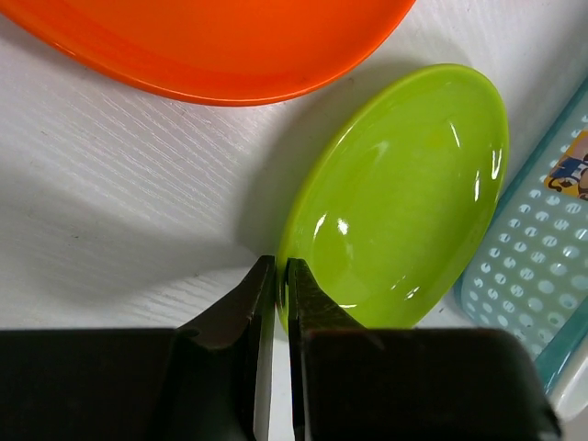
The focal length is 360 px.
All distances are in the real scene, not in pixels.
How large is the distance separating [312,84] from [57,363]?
0.098m

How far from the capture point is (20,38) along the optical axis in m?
0.082

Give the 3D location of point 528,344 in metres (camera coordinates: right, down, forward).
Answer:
(0.127, 0.065, 0.194)

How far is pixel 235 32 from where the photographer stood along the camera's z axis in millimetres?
99

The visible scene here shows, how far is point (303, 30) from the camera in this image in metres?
0.109

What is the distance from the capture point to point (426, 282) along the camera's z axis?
0.702 ft

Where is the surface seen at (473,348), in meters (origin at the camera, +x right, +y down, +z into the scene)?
(0.016, 0.011, 0.033)

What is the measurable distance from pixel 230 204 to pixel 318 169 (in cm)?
3.5

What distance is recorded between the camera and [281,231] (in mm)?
150

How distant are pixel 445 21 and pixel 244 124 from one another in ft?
0.324

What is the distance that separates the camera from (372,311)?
0.200 metres

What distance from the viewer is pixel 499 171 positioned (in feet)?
0.648

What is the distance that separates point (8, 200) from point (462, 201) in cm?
19.9

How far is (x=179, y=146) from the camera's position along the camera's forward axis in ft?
0.368

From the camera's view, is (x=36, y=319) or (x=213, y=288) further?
(x=213, y=288)

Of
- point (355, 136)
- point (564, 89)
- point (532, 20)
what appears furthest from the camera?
point (564, 89)

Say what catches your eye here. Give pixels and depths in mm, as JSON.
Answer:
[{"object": "lime green plate", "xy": [405, 202], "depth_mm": 174}]

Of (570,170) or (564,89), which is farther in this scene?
(564,89)
